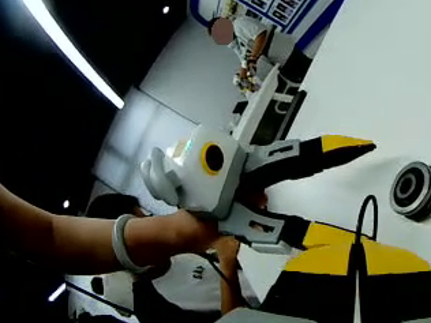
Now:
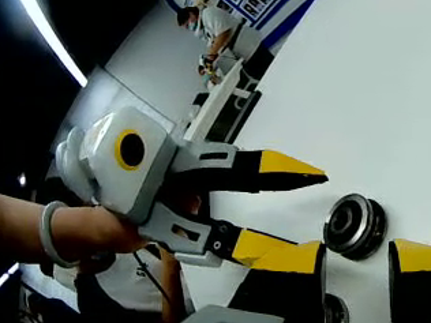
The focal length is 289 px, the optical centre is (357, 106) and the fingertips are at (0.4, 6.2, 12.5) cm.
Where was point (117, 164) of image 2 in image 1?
[203, 171]
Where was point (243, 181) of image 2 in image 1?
[309, 165]
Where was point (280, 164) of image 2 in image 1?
[339, 142]
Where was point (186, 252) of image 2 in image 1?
[261, 243]
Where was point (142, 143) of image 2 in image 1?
[221, 151]
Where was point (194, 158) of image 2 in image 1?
[263, 156]
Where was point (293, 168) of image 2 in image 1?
[350, 143]
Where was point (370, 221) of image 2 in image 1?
out of view
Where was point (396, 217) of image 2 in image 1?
out of view
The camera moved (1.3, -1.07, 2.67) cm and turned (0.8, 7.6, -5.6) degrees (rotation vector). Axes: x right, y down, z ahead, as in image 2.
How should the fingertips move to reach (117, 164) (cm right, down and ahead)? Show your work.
Match in image 1: (203, 171)
Lens distortion: too large to triangulate
Depth ~ 13.6 cm
Right of the camera ~ -15.4 cm
Down from the camera ~ 3.7 cm
Offset = (right, down, depth) - fingertips = (-15.4, 3.7, 13.6) - (0.4, 6.2, 12.5) = (-15.8, -2.5, 1.1) cm
If I closed now, would that point be between the fingertips? no
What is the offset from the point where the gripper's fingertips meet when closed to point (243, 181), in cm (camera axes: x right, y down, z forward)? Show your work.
Match in image 1: (309, 165)
Lens distortion: too large to triangulate
Depth ~ 19.0 cm
Right of the camera ~ -8.1 cm
Down from the camera ~ 5.3 cm
Offset = (right, down, depth) - fingertips = (-8.1, 5.3, 19.0) - (0.4, 6.2, 12.5) = (-8.5, -0.9, 6.5) cm
If I closed now, would that point be between the fingertips? no
